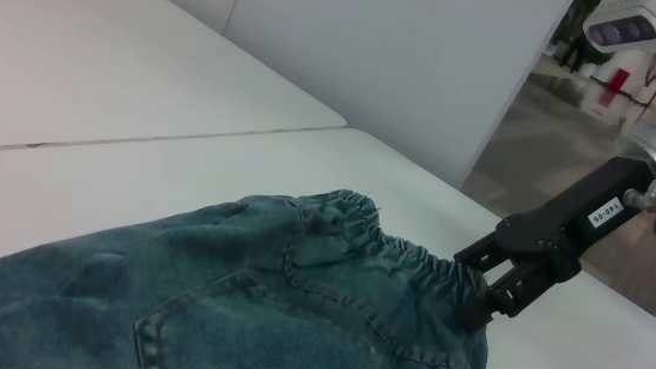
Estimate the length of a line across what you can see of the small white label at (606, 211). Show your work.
True span ≈ 2.2 cm
Edges: (591, 222), (621, 202)
Apparent span = √((621 - 591)² + (222 - 202)²) = 36 px
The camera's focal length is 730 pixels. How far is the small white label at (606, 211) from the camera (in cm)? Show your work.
Distance = focal length · true span / apparent span = 730 · 2.2 / 36 = 44.6 cm
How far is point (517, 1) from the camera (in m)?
0.819
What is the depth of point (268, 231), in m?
0.434
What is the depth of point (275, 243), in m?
0.438
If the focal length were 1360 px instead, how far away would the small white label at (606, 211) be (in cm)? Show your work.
Distance = focal length · true span / apparent span = 1360 · 2.2 / 36 = 83.1 cm
